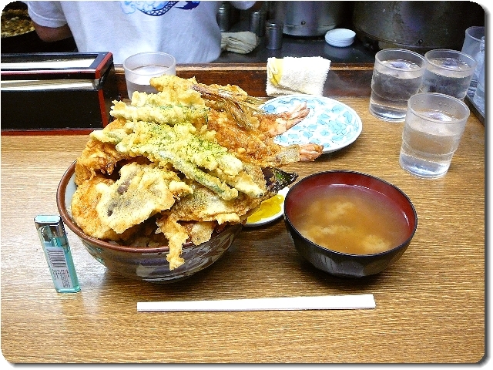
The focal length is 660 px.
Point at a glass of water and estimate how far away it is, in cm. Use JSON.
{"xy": [431, 133], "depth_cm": 76.4}
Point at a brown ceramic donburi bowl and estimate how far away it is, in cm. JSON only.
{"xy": [144, 256], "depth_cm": 56.9}
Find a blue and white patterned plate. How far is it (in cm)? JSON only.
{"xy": [317, 122], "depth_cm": 85.8}
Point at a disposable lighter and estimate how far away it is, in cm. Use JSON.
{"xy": [57, 253], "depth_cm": 59.8}
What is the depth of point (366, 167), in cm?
78.8
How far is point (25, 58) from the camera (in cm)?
83.5
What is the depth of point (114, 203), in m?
0.578
